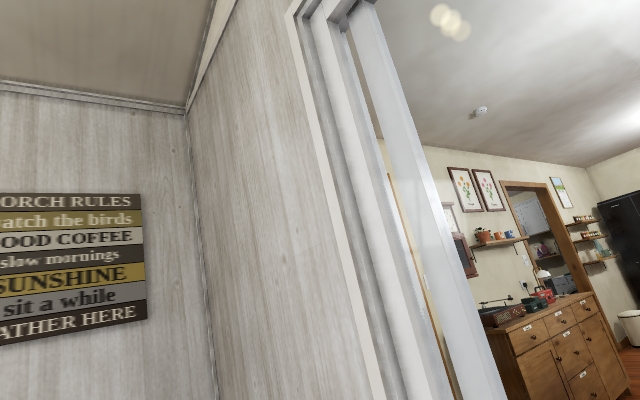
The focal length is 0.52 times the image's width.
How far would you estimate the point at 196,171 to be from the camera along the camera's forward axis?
1.866 m

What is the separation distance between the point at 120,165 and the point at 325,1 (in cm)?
133.4

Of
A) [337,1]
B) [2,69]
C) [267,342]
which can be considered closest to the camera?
[337,1]

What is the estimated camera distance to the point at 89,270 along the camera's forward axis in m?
1.467

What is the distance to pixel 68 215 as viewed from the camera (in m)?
1.499

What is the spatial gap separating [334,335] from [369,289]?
0.628ft

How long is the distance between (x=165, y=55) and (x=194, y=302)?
1242mm

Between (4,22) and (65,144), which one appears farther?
(65,144)

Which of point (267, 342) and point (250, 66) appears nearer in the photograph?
point (267, 342)

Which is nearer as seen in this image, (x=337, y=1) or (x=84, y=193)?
(x=337, y=1)

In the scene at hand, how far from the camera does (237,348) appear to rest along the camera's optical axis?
138.7cm

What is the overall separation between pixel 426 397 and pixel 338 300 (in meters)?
0.279

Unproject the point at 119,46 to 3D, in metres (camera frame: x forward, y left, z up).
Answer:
(1.617, 0.947, 0.725)

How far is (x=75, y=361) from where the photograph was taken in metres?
1.351

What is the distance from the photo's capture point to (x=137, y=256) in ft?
5.206

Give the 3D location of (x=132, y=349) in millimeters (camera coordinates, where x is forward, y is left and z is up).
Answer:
(1465, 803, -640)

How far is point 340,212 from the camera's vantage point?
821mm

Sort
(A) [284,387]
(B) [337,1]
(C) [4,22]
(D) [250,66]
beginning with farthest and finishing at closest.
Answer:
1. (C) [4,22]
2. (D) [250,66]
3. (A) [284,387]
4. (B) [337,1]

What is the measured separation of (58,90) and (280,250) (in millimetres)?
1450

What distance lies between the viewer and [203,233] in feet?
5.782

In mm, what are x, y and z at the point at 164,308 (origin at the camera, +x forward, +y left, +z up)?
(1588, 722, -504)

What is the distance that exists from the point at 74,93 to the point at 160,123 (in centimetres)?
40.4

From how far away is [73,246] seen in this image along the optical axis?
4.815ft
